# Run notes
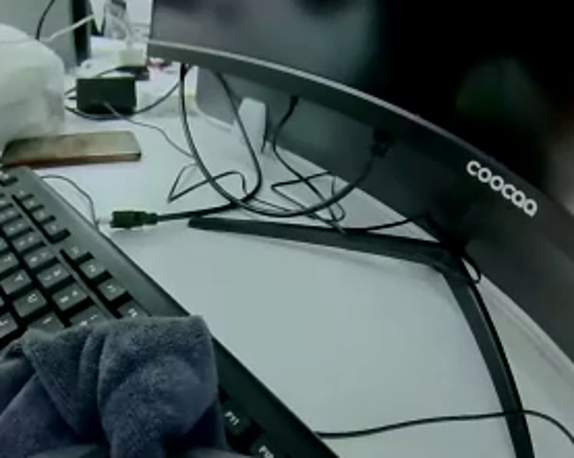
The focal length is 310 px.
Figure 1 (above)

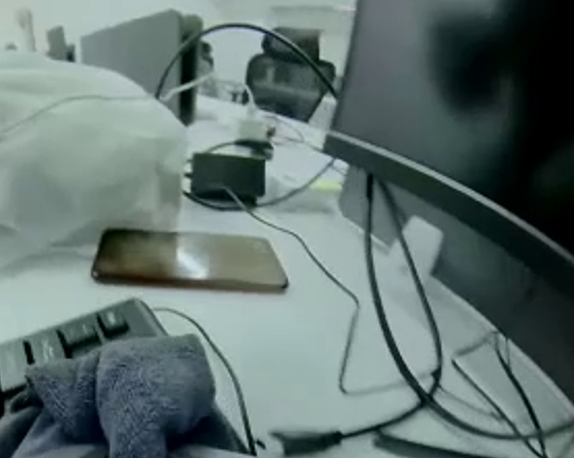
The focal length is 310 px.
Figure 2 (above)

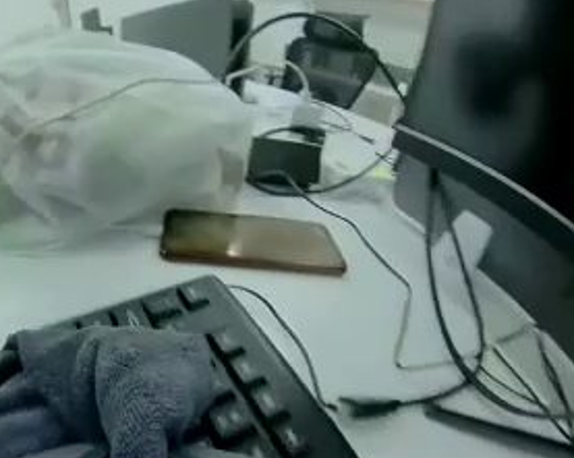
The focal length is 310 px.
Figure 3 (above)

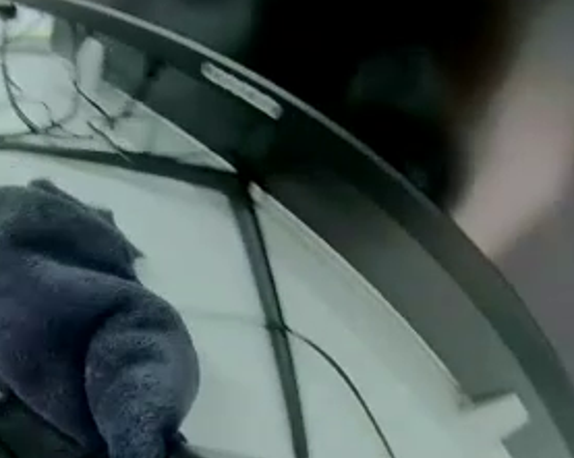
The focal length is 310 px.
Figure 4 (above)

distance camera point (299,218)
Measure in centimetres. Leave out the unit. 30.4
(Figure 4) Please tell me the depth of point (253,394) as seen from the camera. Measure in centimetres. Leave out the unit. 15.6
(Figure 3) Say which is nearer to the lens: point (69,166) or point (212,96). point (69,166)
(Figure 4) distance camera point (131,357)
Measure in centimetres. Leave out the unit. 8.8
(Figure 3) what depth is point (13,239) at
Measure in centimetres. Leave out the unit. 18.8
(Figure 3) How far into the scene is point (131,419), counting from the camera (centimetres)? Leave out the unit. 7.6
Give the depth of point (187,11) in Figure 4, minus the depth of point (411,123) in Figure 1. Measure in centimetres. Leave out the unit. -4.7
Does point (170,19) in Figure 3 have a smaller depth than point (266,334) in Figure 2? no
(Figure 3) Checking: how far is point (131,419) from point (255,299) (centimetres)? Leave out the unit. 14.5
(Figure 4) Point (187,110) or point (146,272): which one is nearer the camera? point (146,272)
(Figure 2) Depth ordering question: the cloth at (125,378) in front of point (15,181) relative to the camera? yes
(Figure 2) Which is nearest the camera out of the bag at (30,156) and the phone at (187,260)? bag
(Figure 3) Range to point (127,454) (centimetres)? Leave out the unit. 7.0
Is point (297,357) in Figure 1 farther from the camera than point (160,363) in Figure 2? yes
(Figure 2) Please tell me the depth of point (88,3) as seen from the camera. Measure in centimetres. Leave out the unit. 286.2
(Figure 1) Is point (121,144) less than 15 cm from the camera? no
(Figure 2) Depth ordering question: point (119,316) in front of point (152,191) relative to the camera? yes
